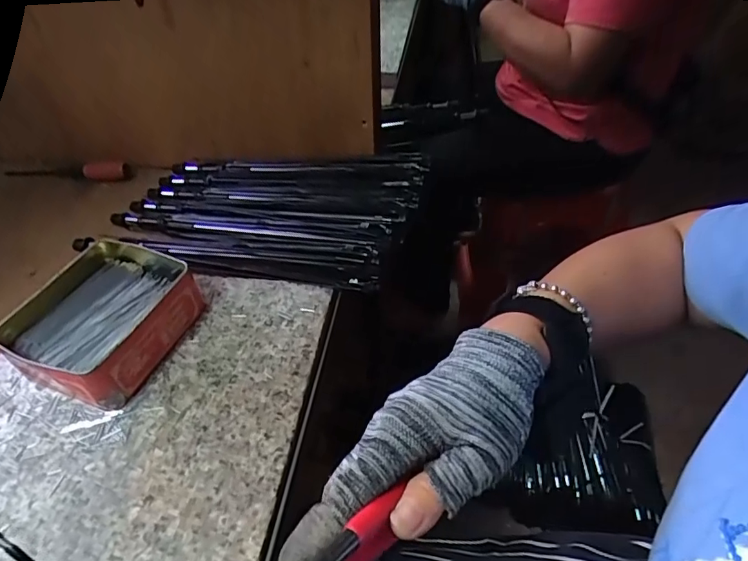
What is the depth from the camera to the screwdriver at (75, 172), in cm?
62.1
